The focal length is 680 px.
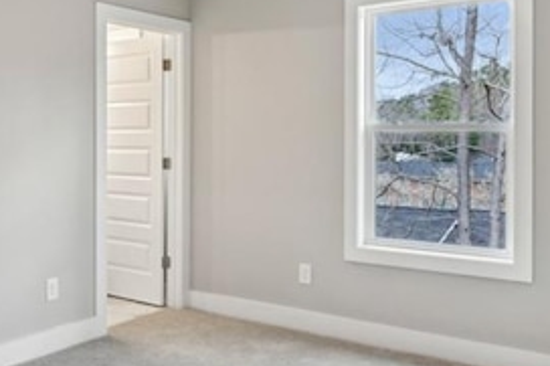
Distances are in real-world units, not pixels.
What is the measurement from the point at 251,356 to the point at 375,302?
2.71 feet

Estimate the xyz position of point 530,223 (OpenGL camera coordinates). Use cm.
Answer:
(131, -20, -365)

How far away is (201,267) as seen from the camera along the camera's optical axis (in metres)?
4.89

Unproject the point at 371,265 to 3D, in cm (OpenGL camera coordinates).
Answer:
(57, -49, -418)

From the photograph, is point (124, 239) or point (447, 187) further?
point (124, 239)

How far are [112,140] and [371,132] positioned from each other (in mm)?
2068

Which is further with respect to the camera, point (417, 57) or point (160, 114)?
point (160, 114)

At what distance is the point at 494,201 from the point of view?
12.7 ft

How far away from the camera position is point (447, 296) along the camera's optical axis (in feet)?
12.9

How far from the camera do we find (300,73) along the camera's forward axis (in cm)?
436

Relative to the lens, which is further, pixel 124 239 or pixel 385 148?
pixel 124 239

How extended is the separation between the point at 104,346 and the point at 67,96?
1.50m

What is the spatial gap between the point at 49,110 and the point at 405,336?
2441 millimetres

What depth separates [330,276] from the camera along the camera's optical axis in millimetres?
4325

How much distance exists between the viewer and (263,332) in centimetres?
437

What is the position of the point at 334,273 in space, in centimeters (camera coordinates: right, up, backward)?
(36, -56, -431)

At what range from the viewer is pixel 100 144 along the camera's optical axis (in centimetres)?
409

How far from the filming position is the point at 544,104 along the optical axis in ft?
11.8

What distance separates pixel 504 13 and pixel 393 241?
4.75 feet

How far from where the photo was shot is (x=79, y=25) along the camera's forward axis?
154 inches

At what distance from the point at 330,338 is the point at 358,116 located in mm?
1380
